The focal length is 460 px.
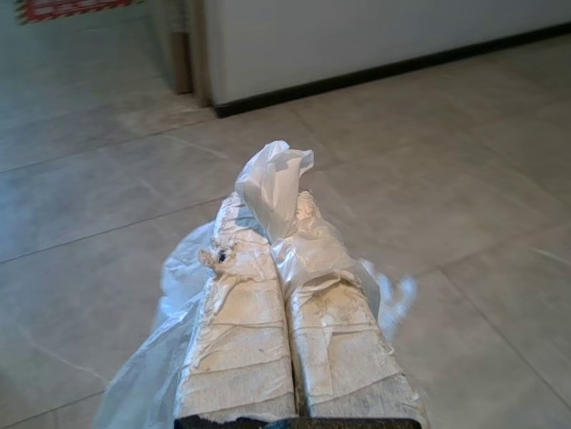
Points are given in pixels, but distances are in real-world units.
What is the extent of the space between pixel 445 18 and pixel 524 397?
52.80 inches

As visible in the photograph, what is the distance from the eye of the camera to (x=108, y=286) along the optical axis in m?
0.993

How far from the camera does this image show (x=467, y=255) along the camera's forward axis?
1112 mm

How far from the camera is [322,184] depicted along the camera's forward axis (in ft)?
4.170

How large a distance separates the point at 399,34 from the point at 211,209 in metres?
0.980

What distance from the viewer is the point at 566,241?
1.169 meters

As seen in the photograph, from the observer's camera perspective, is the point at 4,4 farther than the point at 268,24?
Yes

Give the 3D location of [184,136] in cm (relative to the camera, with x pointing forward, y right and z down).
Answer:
(142.7, -32.1, -24.2)

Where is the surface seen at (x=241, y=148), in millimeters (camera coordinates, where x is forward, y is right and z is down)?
(1386, -139, -195)

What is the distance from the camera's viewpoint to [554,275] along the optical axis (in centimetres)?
109.1

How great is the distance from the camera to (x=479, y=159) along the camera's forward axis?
139.3cm

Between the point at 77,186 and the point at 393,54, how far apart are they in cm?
118.2

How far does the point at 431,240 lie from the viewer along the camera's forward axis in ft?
3.741

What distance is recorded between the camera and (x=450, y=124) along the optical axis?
4.988 ft

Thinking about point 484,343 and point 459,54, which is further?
point 459,54

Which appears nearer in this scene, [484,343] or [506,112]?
[484,343]

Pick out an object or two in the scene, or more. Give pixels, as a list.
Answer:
- trash bag (273,187)

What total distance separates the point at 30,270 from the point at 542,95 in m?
1.692
